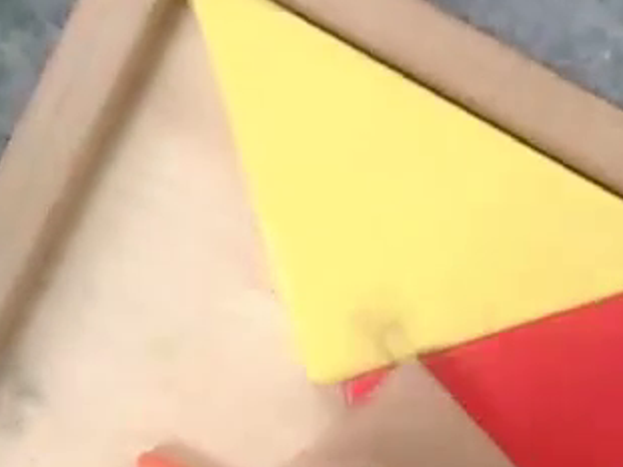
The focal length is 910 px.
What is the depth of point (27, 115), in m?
0.145
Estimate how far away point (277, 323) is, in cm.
15.4
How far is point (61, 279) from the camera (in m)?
0.154
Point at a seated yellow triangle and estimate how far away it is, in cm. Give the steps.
Location: (421, 233)
Edge pixels: (305, 365), (452, 103)
Apparent size = √((452 − 305)² + (365 − 103)²) = 300 px
Real size ≈ 4.9 cm
Depth = focal length × real size / apparent size = 910 × 4.9 / 300 = 14.9 cm
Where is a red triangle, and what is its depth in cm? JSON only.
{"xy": [567, 389], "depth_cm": 15.1}
